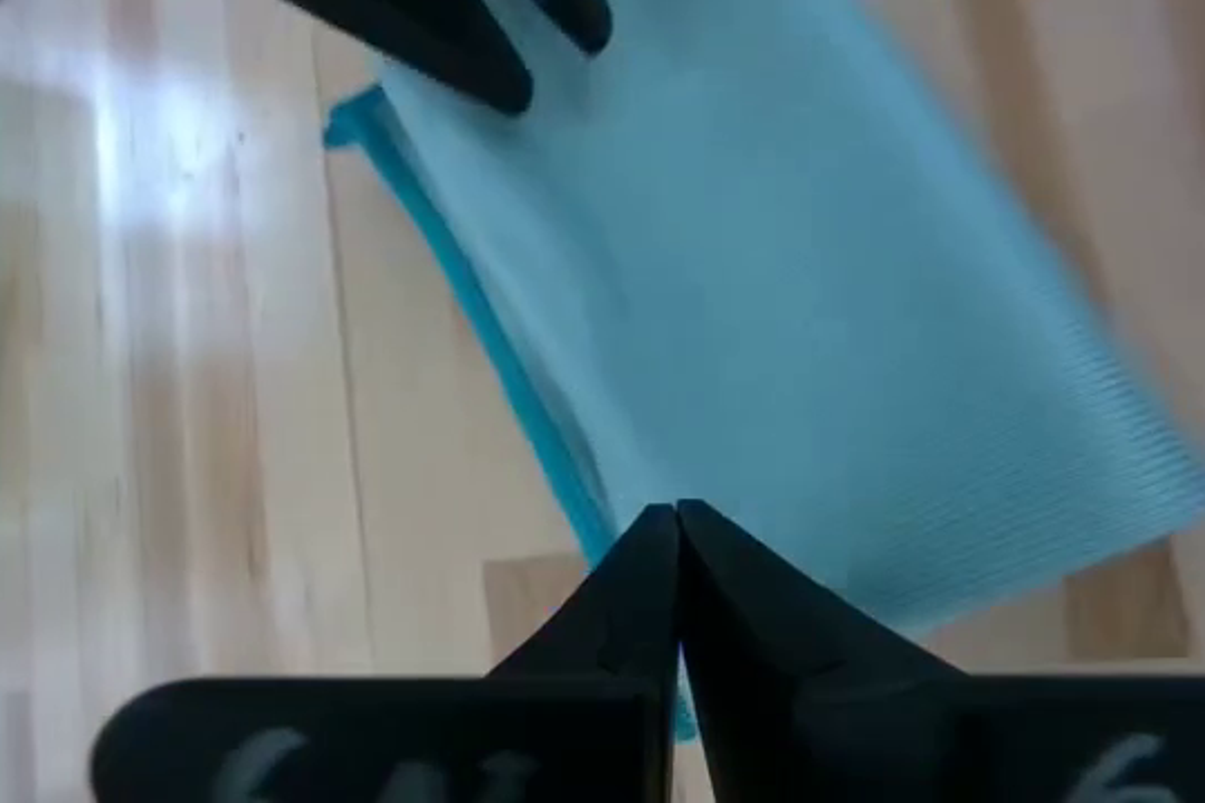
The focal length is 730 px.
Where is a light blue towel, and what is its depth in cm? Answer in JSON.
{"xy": [792, 332], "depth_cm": 12.9}
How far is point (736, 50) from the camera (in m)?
0.137
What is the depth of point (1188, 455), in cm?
10.4
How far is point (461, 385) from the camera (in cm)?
18.2
